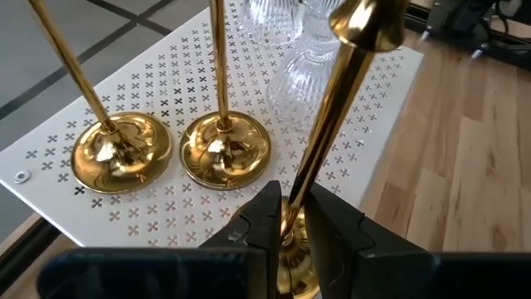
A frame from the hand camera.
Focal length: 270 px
<question>What horizontal direction, left or right, takes the tall brass holder at 366,20 to the gold candle stick holder at 122,148 in this picture?
A) right B) left</question>
<answer>B)</answer>
<question>To get to the tall brass holder at 366,20, what vertical direction in the photo does the gold candle stick holder at 122,148 need to move in?
A) down B) up</question>
<answer>B)</answer>
<question>which direction in depth does the tall brass holder at 366,20 travel to get to the gold candle stick holder at 122,148: farther from the camera or closer to it?
A) farther B) closer</question>
<answer>A)</answer>
